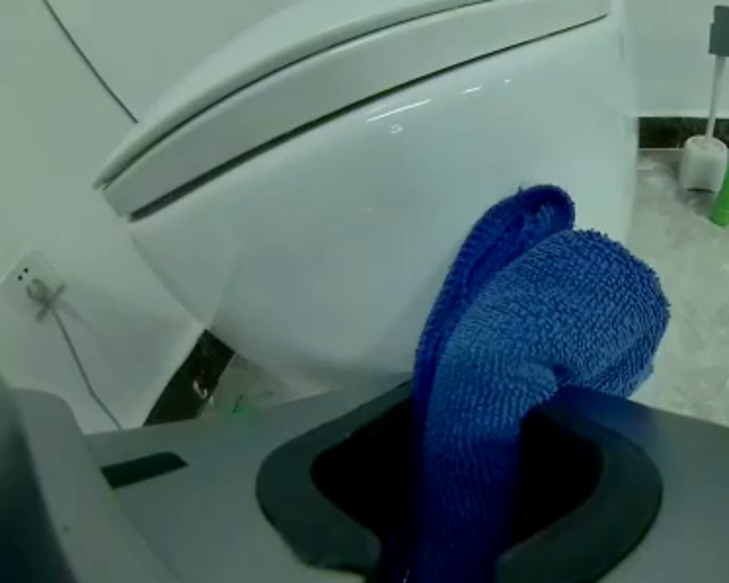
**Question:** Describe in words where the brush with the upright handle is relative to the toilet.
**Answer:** The brush stands on the floor to the right of the toilet.

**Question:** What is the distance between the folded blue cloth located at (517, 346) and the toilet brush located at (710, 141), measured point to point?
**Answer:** Around 0.778 meters

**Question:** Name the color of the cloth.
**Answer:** The cloth is blue.

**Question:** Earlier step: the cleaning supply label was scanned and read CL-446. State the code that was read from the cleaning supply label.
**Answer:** CL-446

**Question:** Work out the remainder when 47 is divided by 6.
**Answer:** 5

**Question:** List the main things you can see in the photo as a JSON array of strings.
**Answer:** ["toilet", "cloth", "toilet brush", "wall socket", "plug", "cable", "green object", "floor", "wall"]

